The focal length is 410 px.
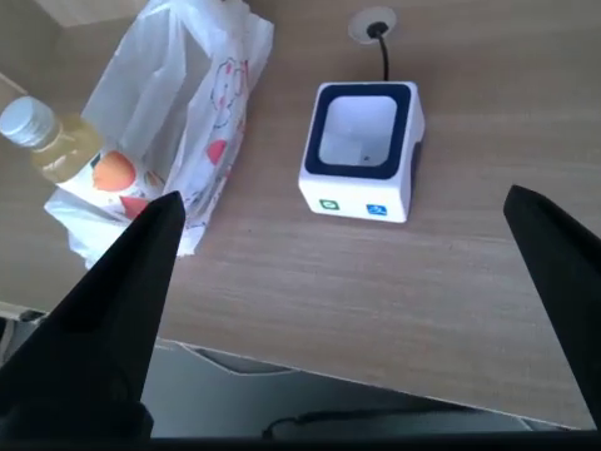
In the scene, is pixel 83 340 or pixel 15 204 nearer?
pixel 83 340

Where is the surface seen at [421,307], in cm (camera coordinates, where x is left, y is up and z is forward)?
(-10.3, -6.9, 34.4)

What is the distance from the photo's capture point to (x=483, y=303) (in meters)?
0.328

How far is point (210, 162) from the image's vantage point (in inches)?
16.67

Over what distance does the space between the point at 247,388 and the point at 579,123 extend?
1.018 metres

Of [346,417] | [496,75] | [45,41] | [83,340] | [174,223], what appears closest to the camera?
[83,340]

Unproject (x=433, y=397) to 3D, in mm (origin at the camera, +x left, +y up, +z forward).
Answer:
(-104, -133, 314)

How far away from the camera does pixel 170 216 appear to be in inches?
4.16

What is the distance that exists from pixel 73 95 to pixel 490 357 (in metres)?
0.678

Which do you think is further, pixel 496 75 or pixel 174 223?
pixel 496 75

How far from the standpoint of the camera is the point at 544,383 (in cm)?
29.3

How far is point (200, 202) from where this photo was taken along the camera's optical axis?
0.423 metres

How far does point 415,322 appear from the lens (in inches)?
13.42

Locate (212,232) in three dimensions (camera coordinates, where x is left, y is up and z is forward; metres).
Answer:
(0.096, -0.007, 0.451)

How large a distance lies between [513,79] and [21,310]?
0.625m

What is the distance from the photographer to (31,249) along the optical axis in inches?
21.18

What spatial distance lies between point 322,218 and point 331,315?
0.097m

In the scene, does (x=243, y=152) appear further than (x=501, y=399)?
Yes

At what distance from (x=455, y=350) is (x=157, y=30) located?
51.5cm

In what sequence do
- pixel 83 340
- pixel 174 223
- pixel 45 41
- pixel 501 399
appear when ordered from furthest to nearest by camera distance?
pixel 45 41 > pixel 501 399 > pixel 174 223 > pixel 83 340

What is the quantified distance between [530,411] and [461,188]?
0.620 feet

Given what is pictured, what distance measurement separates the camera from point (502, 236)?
1.128ft

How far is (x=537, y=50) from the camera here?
40.4cm
